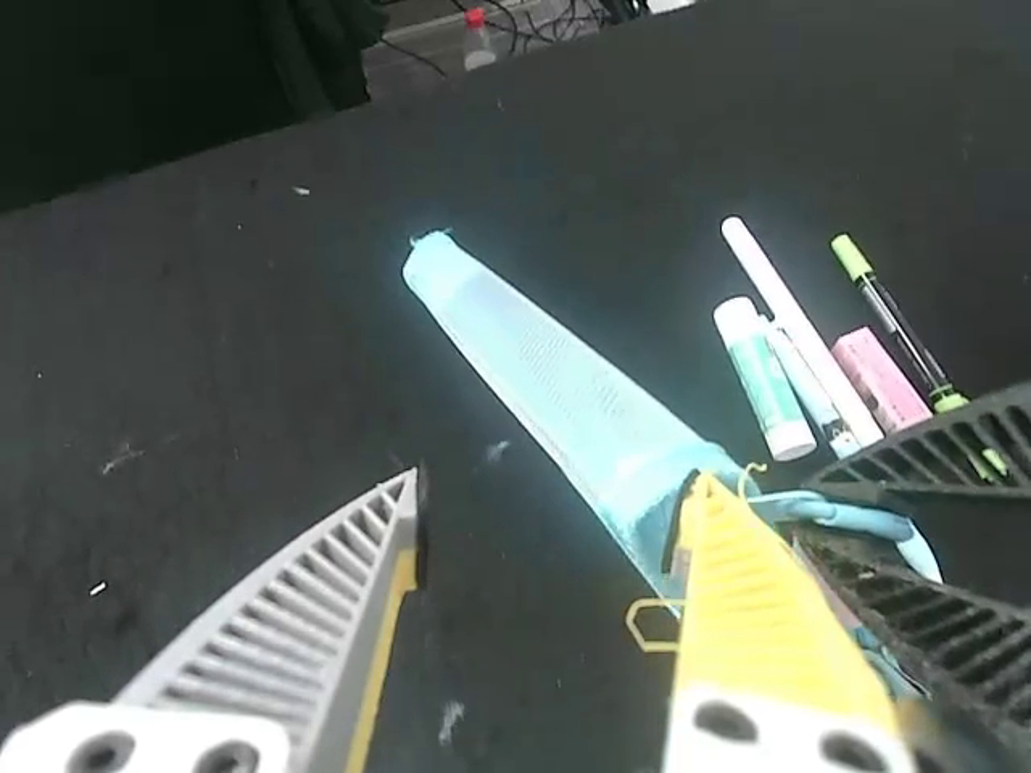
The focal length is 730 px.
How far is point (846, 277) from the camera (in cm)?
34.3
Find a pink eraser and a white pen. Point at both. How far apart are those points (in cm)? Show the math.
Pink eraser: pixel (878, 379), depth ≈ 30.6 cm
White pen: pixel (782, 308), depth ≈ 33.0 cm
Offset in the image plane ≈ 4.4 cm
Depth offset = 33.0 − 30.6 = 2.4 cm
Straight-line distance = √(offset in the image plane² + depth offset²) = √(4.4² + 2.4²) = 5.0 cm
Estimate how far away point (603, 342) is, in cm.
34.8
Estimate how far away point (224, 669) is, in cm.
8.4
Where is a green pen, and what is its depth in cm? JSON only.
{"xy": [886, 314], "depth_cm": 32.6}
